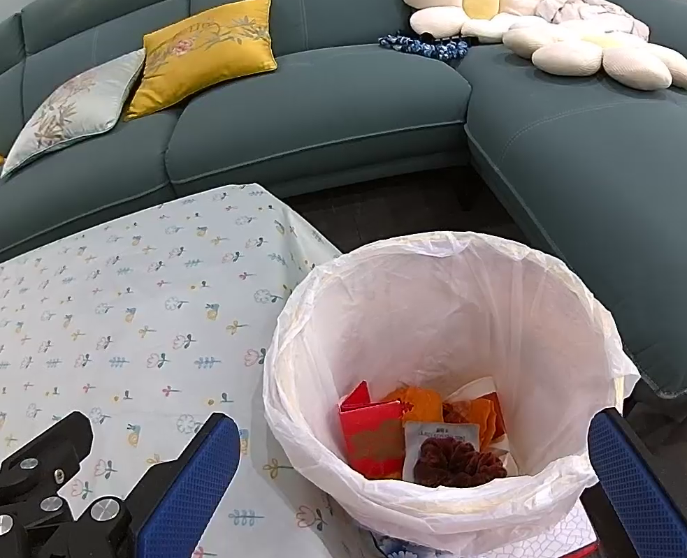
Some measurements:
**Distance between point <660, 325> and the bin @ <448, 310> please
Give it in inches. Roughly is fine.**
10

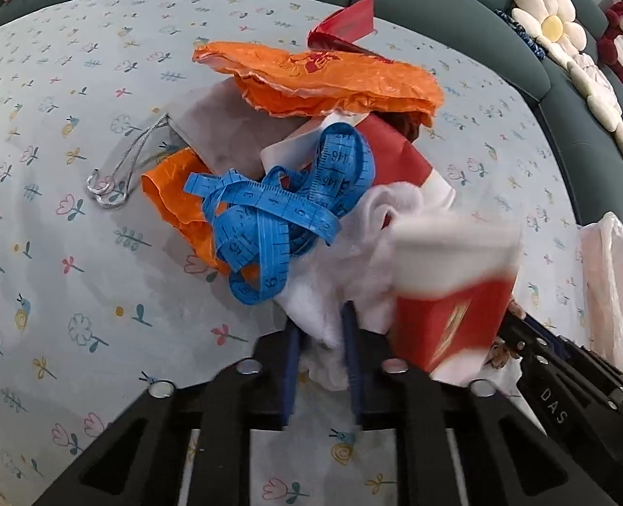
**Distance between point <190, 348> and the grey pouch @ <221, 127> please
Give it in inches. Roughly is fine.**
4

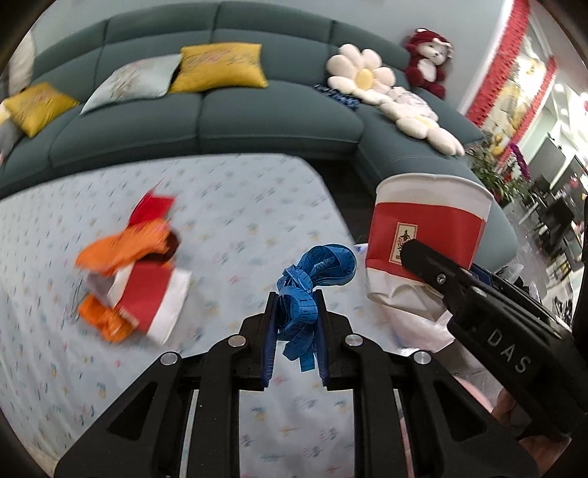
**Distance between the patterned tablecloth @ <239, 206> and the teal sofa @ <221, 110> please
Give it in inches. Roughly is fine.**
22

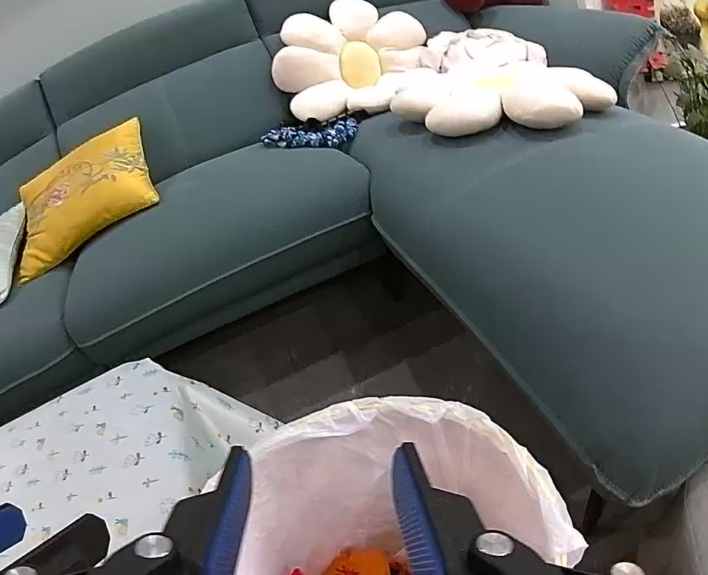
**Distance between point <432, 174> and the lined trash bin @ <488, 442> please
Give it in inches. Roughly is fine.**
23

